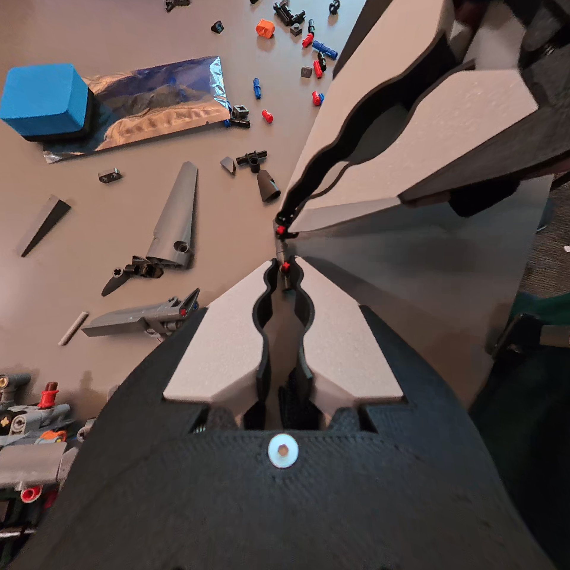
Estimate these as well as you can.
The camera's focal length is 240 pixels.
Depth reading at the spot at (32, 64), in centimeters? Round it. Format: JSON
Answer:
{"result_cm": 22}
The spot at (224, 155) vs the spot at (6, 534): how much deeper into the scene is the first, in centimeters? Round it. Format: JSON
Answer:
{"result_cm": 9}
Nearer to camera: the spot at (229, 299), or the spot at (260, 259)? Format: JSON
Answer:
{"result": "spot at (229, 299)"}
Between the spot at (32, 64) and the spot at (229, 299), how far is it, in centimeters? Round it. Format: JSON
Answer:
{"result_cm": 32}
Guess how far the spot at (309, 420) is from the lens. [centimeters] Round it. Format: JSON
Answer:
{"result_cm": 14}
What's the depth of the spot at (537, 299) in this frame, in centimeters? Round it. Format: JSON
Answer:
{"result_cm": 16}
